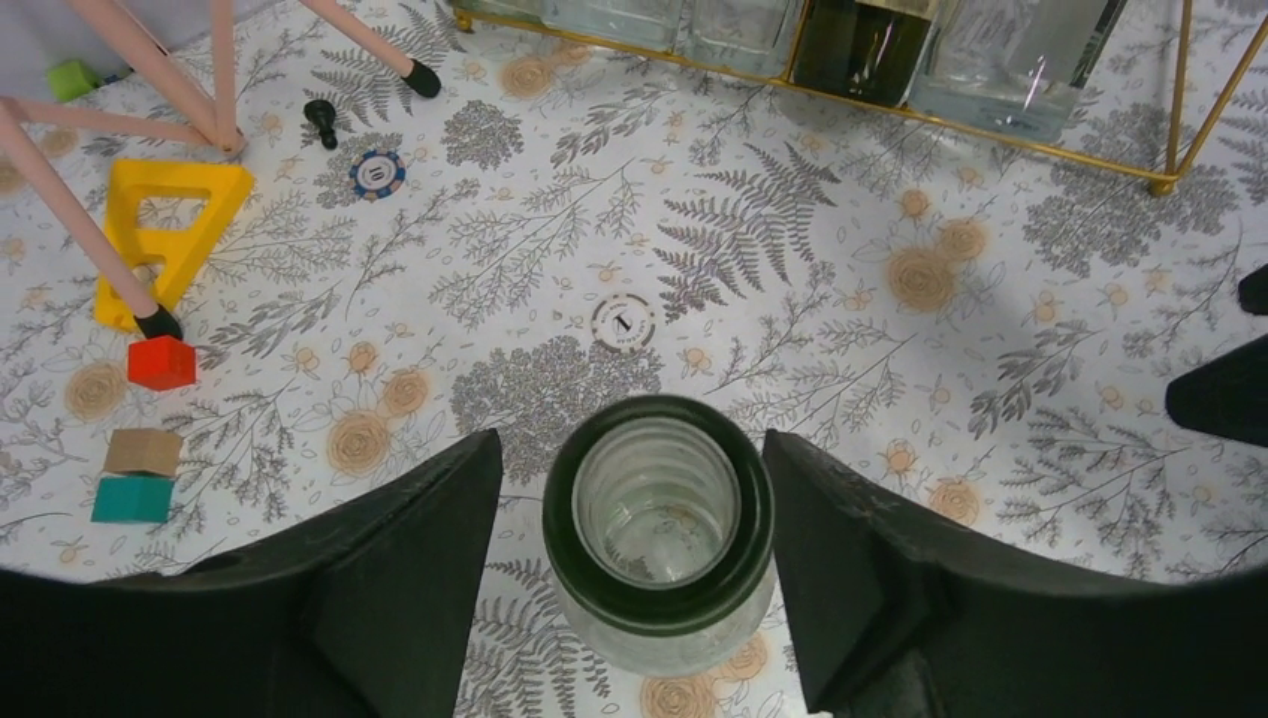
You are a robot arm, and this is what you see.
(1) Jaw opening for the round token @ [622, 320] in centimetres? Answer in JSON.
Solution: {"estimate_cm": 3.9}
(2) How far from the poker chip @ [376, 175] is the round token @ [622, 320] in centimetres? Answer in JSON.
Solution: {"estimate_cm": 20.9}
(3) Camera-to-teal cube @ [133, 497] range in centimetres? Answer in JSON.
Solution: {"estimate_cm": 36.1}
